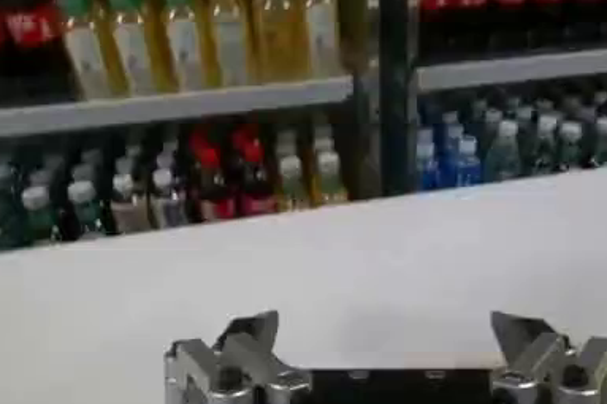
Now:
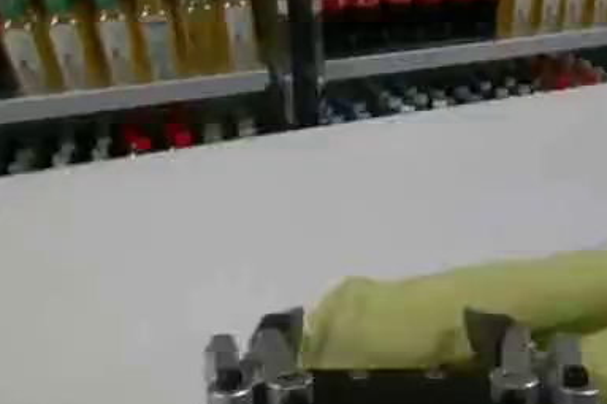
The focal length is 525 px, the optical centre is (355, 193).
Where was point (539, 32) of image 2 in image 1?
out of view
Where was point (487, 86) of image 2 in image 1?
[603, 97]
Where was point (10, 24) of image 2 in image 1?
[73, 23]
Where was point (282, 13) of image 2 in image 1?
[373, 9]
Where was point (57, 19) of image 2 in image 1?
[123, 18]
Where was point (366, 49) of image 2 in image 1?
[467, 56]
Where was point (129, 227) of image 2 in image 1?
[151, 364]
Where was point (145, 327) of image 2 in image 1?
out of view
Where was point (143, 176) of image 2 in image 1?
[184, 263]
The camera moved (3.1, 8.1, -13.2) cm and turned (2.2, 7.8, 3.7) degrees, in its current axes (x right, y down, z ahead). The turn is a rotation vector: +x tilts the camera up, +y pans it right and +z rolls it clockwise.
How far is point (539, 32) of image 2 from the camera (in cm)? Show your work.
Match in image 1: out of view, so can't triangulate
Depth ≈ 118.8 cm
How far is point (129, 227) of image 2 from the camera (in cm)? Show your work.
Match in image 1: (151, 364)
Lens distortion: small
Without the rotation = (151, 364) rotated by (-2.2, -7.8, -3.7) degrees = (73, 415)
Shift in y = 415 - 227 = 188 px
Pixels from centre = 415 - 193 = 222 px
Depth = (focal length · move down - pixels from centre · move ahead) / shift = (525 · 8.1 - 222 · (-13.2)) / 188 = (4252.5 - (-2930.4)) / 188 = 7182.9 / 188 = 38.2 cm
